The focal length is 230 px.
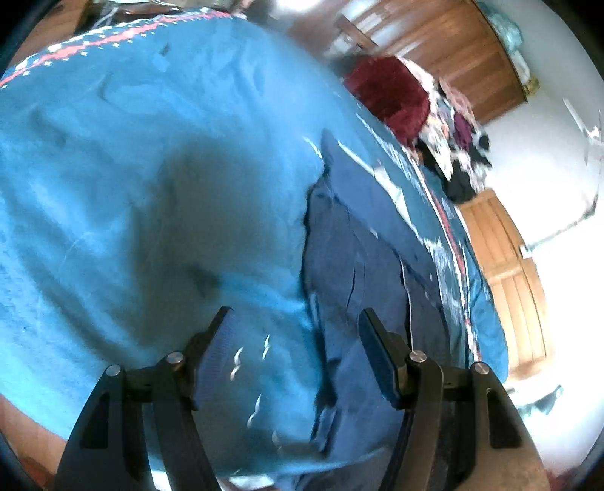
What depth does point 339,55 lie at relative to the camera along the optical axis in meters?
1.217

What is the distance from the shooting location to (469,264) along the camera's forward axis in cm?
93.6

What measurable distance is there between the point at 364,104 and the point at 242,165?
1.535m

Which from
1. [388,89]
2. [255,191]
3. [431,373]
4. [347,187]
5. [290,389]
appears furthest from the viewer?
[388,89]

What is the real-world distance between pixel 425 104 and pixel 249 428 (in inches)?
74.29

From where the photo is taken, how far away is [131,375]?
0.059 metres

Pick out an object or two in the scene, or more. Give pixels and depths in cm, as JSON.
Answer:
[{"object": "dark navy garment", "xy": [350, 241], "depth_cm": 30.5}, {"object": "blue bedspread", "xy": [150, 188], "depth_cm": 14.1}]

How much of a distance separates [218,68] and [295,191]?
0.222 meters

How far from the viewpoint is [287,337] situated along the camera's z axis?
184mm

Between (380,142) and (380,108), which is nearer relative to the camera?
(380,142)

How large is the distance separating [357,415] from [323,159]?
34.9 cm

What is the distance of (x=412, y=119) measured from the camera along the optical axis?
52.63 inches

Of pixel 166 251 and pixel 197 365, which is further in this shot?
pixel 166 251

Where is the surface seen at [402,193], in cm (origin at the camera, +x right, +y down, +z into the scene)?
(32.7, -19.2, 68.6)

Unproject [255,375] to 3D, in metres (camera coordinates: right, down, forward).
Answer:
(-0.034, 0.089, 0.151)

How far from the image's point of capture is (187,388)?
0.060m

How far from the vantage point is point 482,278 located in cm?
91.4

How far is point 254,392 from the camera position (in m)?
0.144
